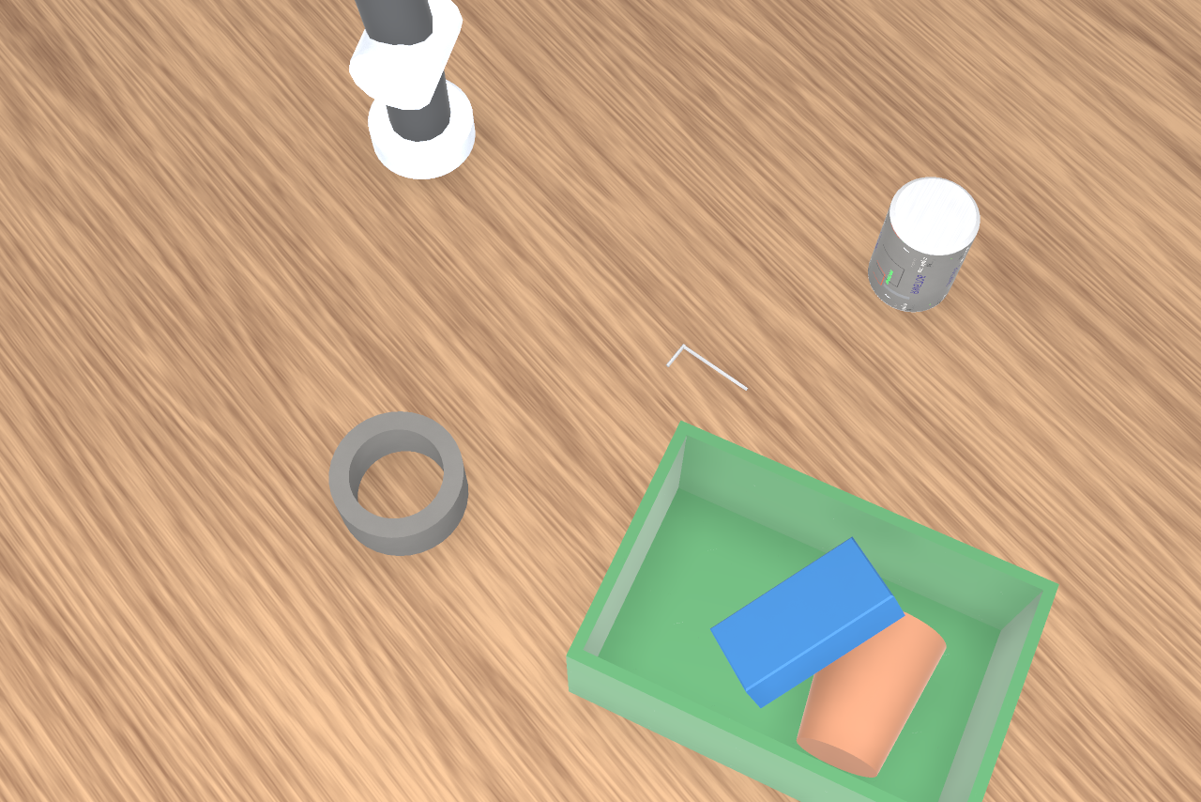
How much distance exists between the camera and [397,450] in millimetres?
1196

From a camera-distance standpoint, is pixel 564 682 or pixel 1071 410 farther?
pixel 1071 410

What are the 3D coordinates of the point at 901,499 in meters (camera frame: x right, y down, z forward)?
(0.250, 0.081, 1.184)

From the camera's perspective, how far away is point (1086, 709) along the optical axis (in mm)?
1116

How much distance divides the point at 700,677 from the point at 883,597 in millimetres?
179

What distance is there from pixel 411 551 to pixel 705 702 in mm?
264

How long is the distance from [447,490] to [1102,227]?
638 millimetres

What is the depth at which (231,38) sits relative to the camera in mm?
1367

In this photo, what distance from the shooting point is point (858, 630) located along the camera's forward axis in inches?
40.46

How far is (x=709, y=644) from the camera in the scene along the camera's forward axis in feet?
3.71

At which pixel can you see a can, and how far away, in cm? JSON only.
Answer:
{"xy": [922, 243], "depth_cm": 115.5}

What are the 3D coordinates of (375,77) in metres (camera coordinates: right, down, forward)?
(-0.186, -0.268, 1.182)

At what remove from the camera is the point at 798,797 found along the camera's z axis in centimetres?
107.7

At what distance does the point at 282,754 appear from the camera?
1099mm

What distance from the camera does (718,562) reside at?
45.63 inches

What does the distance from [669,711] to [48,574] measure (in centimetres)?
52.3

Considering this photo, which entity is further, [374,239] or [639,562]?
[374,239]

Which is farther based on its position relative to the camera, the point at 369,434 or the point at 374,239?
the point at 374,239
